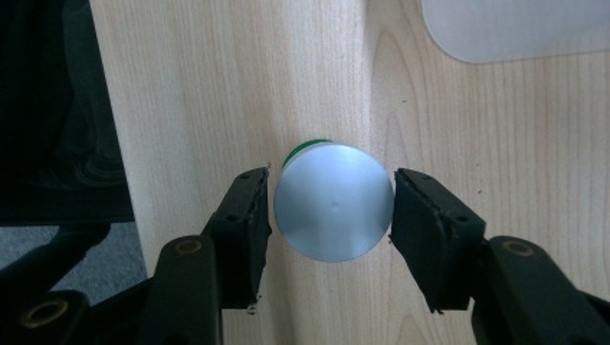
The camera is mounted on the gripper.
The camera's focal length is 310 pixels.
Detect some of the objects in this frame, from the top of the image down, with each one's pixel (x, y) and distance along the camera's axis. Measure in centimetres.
- translucent plastic container: [468, 30], 14.9 cm
- black chair: [61, 166], 29.0 cm

